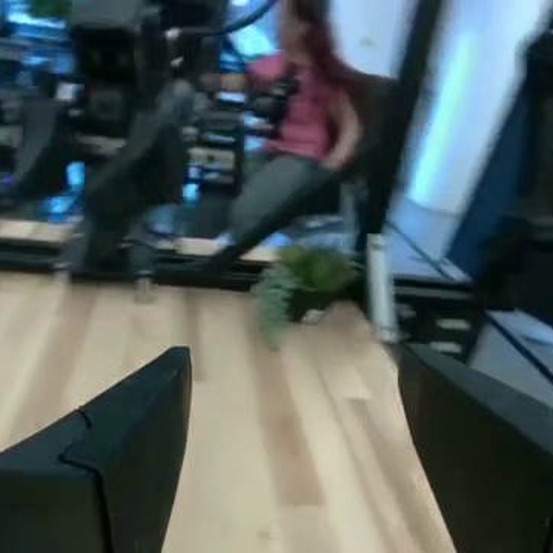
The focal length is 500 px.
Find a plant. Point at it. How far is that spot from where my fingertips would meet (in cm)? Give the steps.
Where the fingertips would meet: at (295, 368), depth ~ 11.0 cm
Plant: at (314, 268), depth ~ 62.1 cm
Forward = object depth - fingertip depth = 62.1 - 11.0 = 51.1 cm
Right of the fingertips ~ 7.1 cm
Down from the fingertips ~ -3.6 cm
Straight-line distance = sqrt(forward**2 + right**2 + down**2) = sqrt(51.1**2 + 7.1**2 + (-3.6)**2) = 51.7 cm
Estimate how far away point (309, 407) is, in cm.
51.2
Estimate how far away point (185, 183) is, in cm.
33.1
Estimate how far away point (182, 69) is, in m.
0.38
